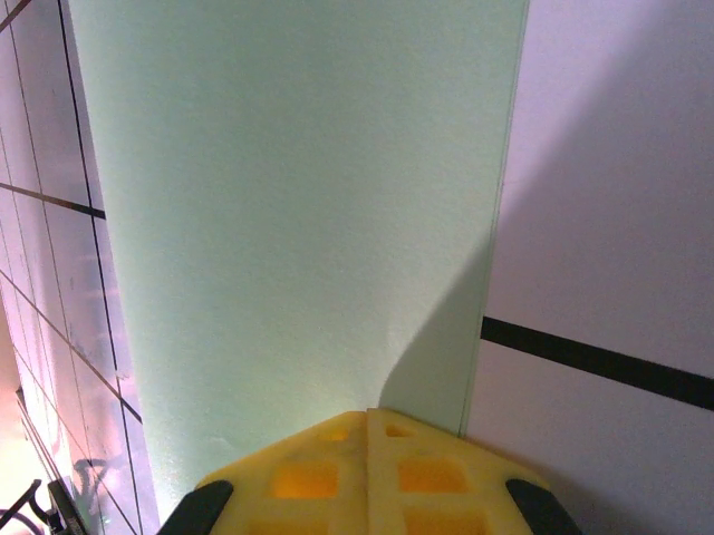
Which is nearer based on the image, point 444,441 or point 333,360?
point 444,441

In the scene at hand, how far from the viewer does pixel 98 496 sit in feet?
1.092

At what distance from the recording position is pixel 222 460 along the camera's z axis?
15.0 cm

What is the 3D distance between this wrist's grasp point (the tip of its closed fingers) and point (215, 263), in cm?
6.6

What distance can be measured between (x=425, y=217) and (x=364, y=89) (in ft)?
0.084

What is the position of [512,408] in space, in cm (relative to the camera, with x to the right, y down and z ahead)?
(2.5, 2.2, 7.0)

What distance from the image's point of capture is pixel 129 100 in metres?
0.150

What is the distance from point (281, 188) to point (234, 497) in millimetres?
63

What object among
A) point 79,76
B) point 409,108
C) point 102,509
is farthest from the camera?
point 102,509

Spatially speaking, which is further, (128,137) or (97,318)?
(97,318)

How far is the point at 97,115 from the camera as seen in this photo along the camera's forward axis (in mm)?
172

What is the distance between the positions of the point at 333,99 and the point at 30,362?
51.6 centimetres

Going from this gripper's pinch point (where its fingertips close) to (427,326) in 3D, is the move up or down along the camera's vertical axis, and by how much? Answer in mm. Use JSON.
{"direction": "up", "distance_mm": 25}

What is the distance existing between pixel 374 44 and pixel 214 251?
0.076 m

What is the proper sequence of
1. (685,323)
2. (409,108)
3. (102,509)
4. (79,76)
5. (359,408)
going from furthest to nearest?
(102,509) > (79,76) > (359,408) > (409,108) > (685,323)

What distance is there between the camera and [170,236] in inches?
5.85

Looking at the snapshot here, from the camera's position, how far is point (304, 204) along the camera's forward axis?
3.74 inches

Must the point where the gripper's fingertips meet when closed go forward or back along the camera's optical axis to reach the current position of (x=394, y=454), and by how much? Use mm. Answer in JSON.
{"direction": "back", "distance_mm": 21}

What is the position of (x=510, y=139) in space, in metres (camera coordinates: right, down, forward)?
(0.022, -0.019, 0.062)

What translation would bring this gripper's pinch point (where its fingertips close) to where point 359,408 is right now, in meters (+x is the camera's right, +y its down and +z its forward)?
(-0.001, -0.005, 0.003)

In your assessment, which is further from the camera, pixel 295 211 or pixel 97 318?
pixel 97 318

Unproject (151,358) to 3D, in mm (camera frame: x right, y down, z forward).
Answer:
(-86, 36, 183)

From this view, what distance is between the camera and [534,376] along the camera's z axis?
6.7 centimetres

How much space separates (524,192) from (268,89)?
62mm

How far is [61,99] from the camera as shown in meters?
0.208

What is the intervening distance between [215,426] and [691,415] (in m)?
0.134

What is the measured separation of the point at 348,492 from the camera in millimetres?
62
